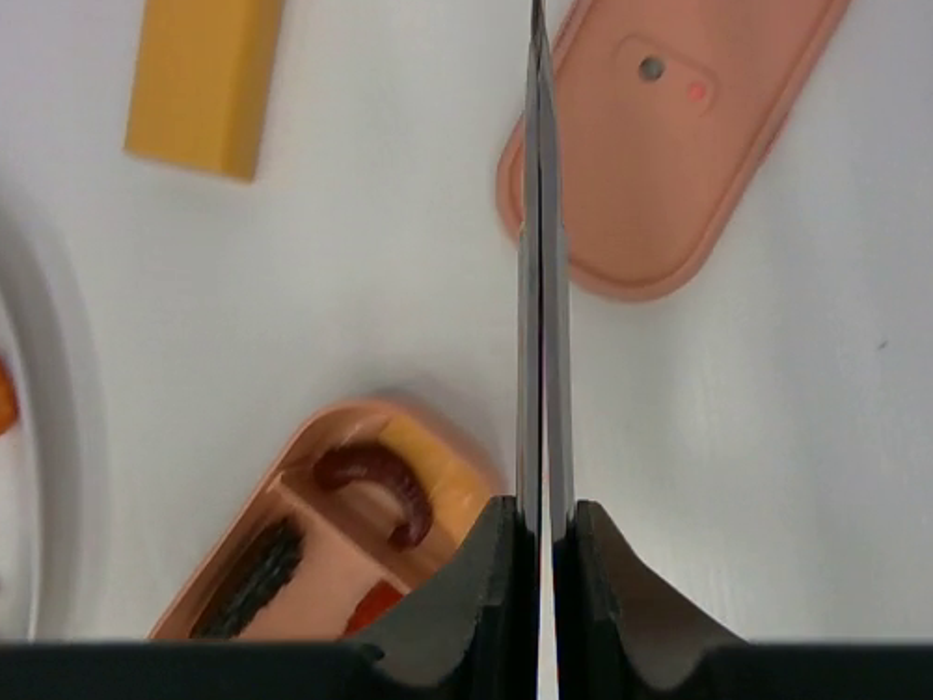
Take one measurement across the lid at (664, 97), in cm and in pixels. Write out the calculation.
True size: about 10.2 cm
Edge pixels: (555, 39), (767, 153)
Apparent size = sqrt((767 - 555)^2 + (153 - 39)^2) = 241 px
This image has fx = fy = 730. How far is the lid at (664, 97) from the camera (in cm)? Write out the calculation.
Distance = focal length * true size / apparent size = 730 * 10.2 / 241 = 30.9 cm
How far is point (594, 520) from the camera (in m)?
0.131
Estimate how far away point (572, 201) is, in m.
0.319
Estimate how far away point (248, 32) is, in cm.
30.7
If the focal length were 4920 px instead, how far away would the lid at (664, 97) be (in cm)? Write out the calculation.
Distance = focal length * true size / apparent size = 4920 * 10.2 / 241 = 208.2 cm
